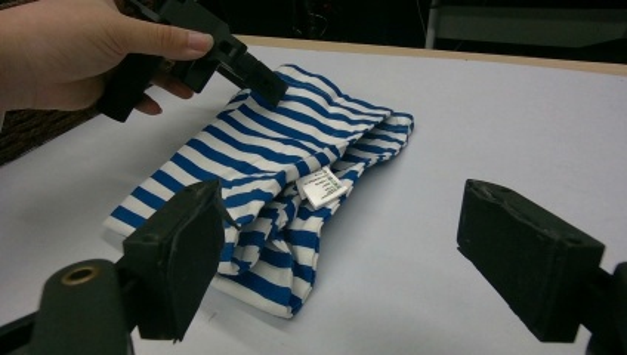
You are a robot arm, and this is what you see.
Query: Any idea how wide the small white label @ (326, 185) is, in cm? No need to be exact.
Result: 3
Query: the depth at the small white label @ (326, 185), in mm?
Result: 200
